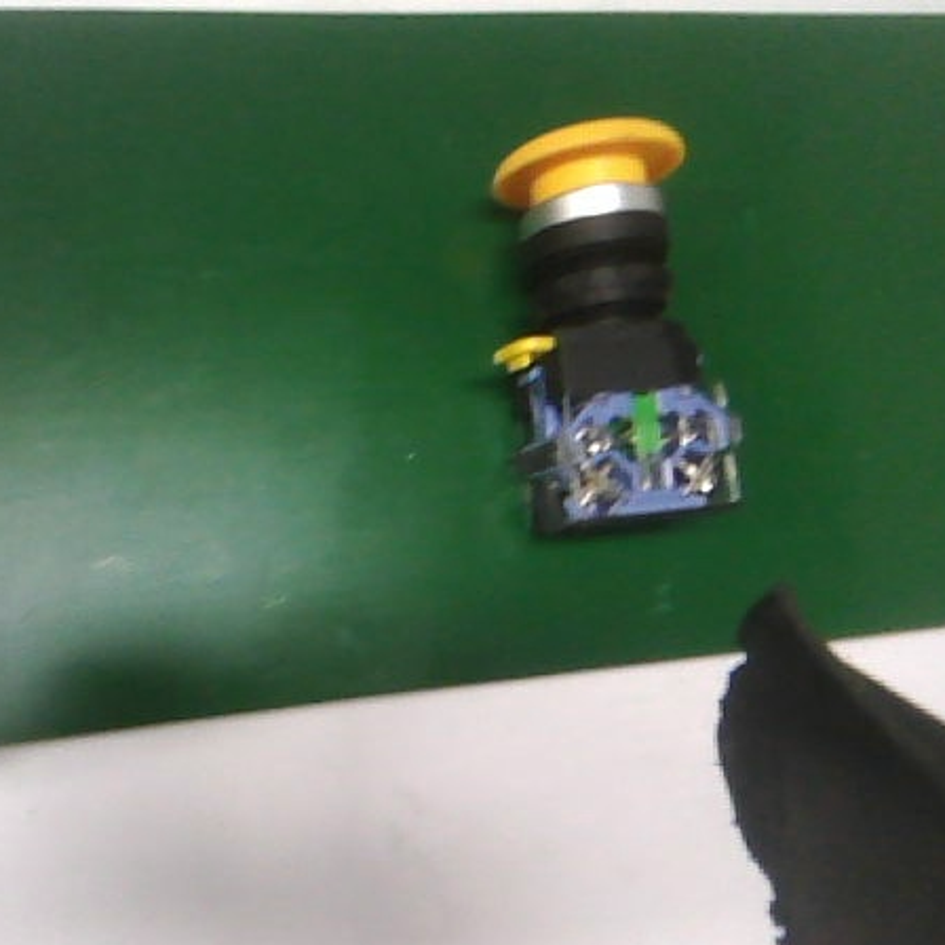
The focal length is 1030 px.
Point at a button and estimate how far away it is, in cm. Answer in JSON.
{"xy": [612, 351], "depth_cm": 21.2}
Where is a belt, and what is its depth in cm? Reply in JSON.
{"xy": [106, 319], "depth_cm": 21.7}
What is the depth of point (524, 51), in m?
0.25
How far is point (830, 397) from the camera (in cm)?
24.3
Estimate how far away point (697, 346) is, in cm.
24.0
